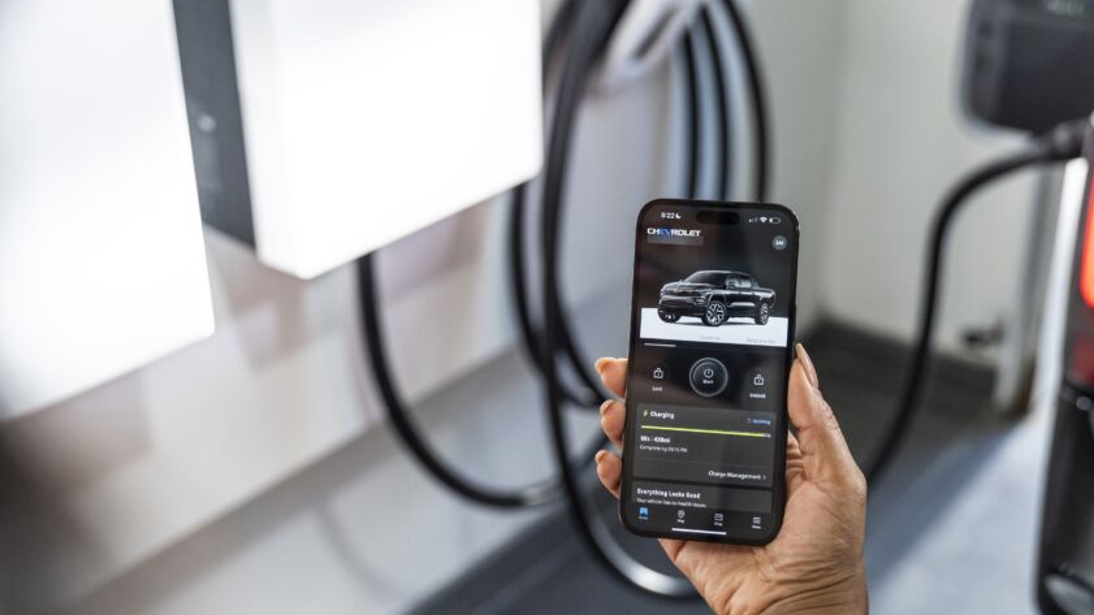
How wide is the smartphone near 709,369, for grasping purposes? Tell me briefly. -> Close to 7.1cm.
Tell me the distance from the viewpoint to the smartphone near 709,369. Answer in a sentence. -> It's roughly 91.1cm from the lens.
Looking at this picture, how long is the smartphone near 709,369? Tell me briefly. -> 15.0cm or so.
